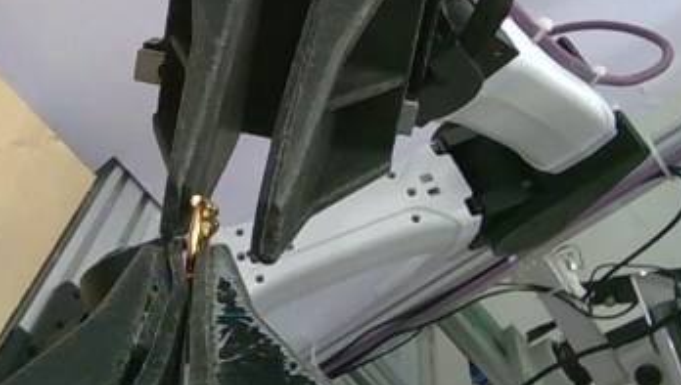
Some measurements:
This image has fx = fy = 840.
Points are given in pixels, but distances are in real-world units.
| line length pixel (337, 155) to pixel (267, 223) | 0.057 m |
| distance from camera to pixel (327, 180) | 0.198 m |
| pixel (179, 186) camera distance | 0.154 m |
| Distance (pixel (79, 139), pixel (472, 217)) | 0.437 m |
